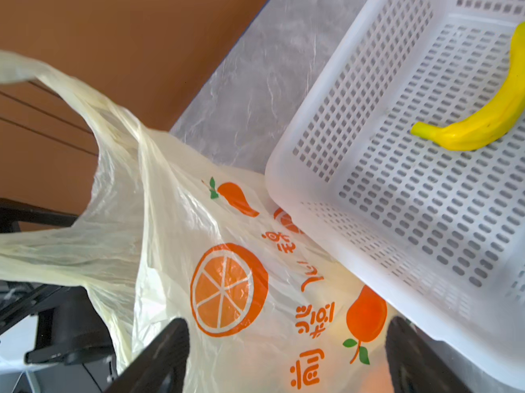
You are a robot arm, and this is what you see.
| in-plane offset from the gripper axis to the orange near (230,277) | 35 mm to the left, 46 mm down |
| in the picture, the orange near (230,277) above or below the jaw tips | above |
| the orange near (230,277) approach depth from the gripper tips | 68 mm |
